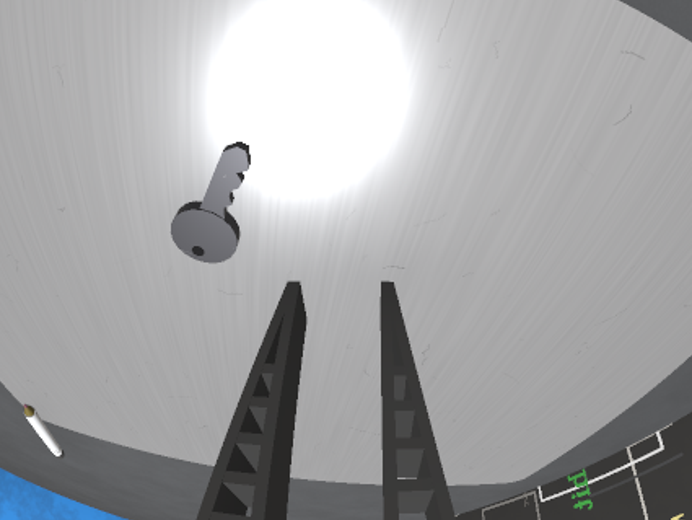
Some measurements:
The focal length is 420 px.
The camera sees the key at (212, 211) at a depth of 108 millimetres.
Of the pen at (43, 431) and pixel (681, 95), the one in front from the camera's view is pixel (681, 95).
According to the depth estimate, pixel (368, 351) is 157 millimetres from the camera.
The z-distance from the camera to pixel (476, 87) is 83 millimetres.
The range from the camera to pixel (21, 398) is 244 millimetres.
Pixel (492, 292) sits 131 millimetres from the camera.
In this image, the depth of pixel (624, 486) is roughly 383 millimetres.
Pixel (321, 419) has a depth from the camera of 205 millimetres.
